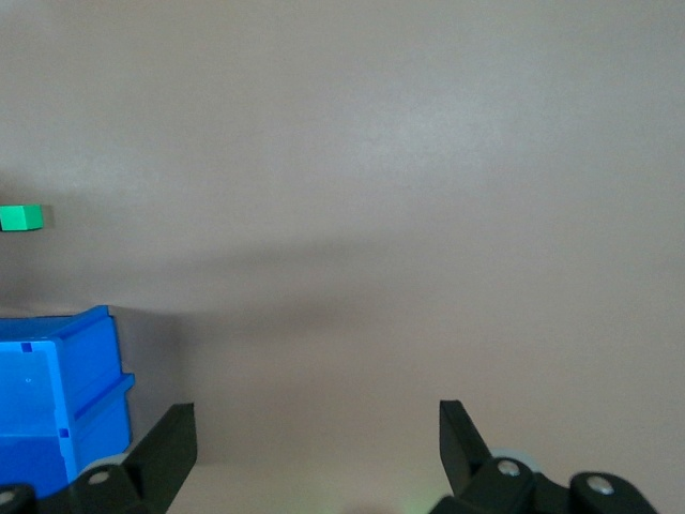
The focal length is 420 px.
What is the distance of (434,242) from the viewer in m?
0.595

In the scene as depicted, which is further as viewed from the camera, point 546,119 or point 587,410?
point 587,410

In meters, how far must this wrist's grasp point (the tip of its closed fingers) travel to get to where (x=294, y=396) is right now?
0.518

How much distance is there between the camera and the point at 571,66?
0.540 meters

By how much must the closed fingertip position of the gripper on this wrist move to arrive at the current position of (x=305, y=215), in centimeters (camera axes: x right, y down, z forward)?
(-4.6, -12.2, 43.6)

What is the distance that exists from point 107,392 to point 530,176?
0.686 metres

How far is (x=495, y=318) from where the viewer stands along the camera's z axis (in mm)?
609

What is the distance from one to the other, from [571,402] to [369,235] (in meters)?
0.399

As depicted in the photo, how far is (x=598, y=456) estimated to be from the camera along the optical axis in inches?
25.09

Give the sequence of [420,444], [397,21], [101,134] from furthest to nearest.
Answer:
[420,444] → [101,134] → [397,21]

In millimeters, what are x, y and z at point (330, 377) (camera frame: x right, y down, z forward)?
(-23, 184, 643)

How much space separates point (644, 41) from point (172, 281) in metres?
0.728

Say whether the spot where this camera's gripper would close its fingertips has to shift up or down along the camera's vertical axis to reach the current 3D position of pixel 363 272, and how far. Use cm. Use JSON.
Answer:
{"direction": "up", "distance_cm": 3.9}

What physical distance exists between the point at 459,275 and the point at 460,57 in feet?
0.976

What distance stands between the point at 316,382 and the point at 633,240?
1.656ft

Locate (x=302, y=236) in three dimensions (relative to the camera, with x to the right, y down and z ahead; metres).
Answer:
(-0.062, -0.033, 0.605)

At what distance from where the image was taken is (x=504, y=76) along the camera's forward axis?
21.57 inches

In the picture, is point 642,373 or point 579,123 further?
point 642,373

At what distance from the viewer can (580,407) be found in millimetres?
625

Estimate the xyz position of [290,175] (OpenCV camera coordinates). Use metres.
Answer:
(-0.078, -0.119, 0.590)

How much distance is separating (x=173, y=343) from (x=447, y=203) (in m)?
0.469

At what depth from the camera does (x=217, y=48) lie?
0.565 m

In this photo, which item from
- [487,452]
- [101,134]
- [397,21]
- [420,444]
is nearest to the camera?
[487,452]

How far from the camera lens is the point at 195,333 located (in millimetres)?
644

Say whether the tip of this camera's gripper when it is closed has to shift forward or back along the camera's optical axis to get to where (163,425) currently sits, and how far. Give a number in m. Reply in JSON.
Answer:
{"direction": "back", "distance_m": 0.029}

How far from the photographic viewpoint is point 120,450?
0.645m

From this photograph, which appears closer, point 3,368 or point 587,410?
point 587,410
